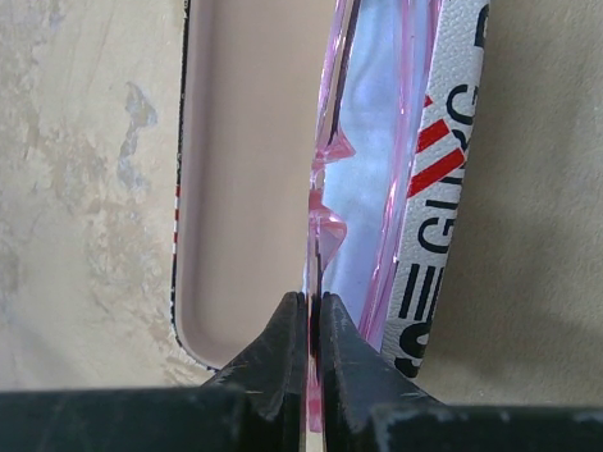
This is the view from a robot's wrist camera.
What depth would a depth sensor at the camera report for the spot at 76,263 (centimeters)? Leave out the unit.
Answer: 34.6
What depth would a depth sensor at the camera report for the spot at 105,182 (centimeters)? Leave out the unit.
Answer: 30.7
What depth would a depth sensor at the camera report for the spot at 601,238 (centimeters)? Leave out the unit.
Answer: 13.3
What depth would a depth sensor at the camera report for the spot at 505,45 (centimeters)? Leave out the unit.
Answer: 14.5
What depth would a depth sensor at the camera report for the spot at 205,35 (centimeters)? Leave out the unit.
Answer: 16.2
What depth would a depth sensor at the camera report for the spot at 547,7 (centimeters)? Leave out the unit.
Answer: 13.7
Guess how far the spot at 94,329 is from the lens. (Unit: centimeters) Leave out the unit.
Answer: 33.8
